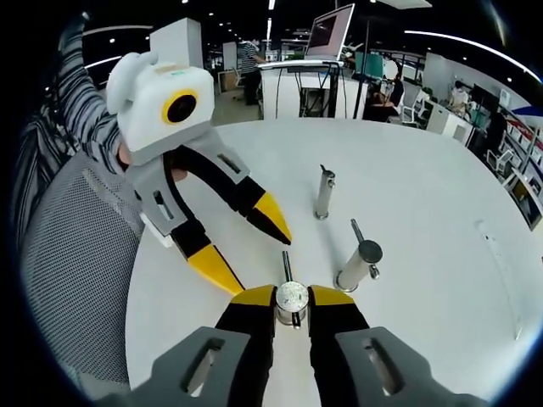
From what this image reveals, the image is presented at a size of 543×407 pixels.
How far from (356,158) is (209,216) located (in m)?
0.28

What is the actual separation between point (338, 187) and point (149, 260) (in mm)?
277

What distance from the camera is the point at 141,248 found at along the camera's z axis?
181 mm

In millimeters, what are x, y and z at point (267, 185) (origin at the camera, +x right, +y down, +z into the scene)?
(-21, -32, 259)

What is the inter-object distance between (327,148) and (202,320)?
1.122 ft

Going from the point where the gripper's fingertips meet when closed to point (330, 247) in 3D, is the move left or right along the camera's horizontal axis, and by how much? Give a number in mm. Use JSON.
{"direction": "right", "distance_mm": 48}

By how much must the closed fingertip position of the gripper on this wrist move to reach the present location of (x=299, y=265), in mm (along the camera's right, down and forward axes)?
(13, -3, 49)

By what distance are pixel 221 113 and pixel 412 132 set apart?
127.42 inches

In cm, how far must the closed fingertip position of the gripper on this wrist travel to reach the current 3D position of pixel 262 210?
6.5

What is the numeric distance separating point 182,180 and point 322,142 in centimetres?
28.5

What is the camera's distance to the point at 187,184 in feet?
0.88

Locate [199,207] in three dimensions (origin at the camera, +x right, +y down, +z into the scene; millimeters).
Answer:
(-114, 0, 231)

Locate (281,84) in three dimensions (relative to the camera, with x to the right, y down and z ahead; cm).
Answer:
(-1.4, -130.2, 158.5)

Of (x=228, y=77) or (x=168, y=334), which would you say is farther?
(x=228, y=77)

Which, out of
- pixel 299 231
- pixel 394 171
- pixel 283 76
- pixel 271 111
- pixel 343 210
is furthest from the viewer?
pixel 271 111

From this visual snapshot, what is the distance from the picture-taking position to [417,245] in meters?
0.18

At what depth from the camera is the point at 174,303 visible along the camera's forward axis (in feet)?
0.46

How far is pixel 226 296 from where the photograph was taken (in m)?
0.15

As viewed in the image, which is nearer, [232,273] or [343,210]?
[232,273]

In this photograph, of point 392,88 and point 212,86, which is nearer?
point 212,86

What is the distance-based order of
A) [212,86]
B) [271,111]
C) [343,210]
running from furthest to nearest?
[271,111] → [343,210] → [212,86]

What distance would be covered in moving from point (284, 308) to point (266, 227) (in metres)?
0.07

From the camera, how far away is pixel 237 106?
123.41 inches

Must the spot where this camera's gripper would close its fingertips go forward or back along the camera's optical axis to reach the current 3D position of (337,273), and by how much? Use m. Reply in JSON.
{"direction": "forward", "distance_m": 0.041}

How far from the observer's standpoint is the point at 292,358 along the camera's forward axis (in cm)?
11.1

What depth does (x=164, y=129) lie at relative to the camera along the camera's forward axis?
92 millimetres

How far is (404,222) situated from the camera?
0.679 ft
